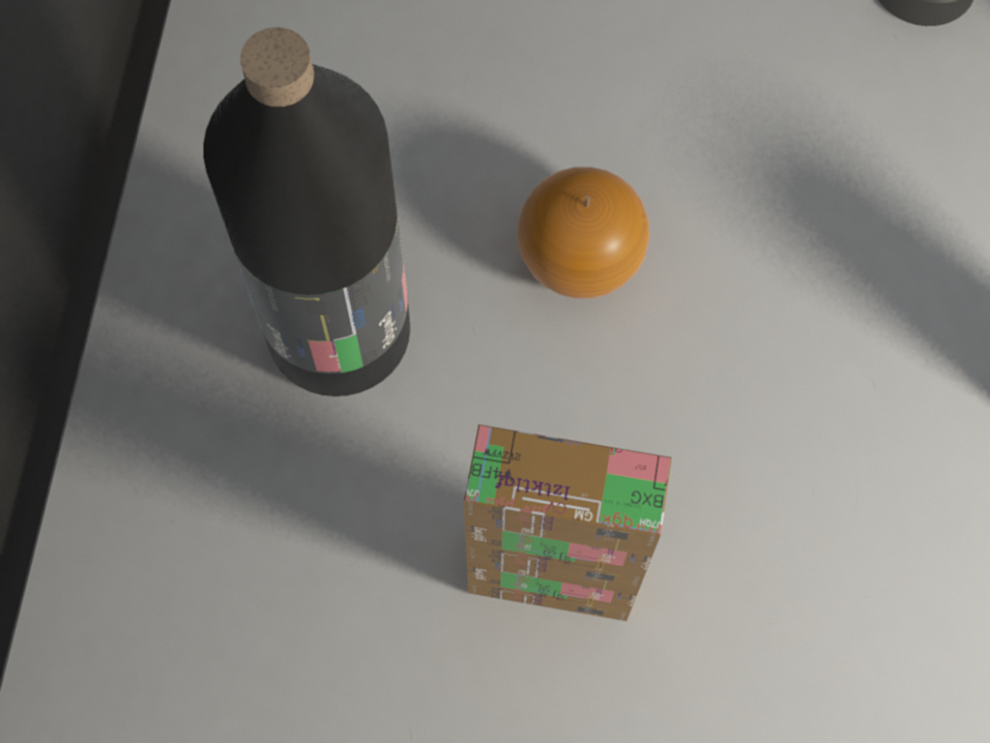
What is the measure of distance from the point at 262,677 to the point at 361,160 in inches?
12.72

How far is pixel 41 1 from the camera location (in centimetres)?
88.8

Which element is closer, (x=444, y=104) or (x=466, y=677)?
(x=466, y=677)

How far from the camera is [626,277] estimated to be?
949mm

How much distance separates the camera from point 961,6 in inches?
40.92

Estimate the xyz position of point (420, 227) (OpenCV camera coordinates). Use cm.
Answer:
(-4.7, -9.0, 100.5)

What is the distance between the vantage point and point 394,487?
0.947 m

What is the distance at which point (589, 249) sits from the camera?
3.044ft

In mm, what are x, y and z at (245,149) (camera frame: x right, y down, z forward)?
(-113, -100, 726)

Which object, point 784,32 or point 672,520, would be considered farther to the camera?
point 784,32

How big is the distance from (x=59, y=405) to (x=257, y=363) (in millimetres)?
140

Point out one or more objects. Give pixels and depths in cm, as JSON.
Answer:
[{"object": "bottle", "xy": [311, 216], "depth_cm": 74.5}]

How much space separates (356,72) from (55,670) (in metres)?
0.419

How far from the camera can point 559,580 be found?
85.5 cm

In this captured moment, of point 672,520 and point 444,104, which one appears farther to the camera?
point 444,104

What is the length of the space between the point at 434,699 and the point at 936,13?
0.541 metres

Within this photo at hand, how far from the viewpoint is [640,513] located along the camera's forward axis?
740 mm

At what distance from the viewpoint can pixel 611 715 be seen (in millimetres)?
901
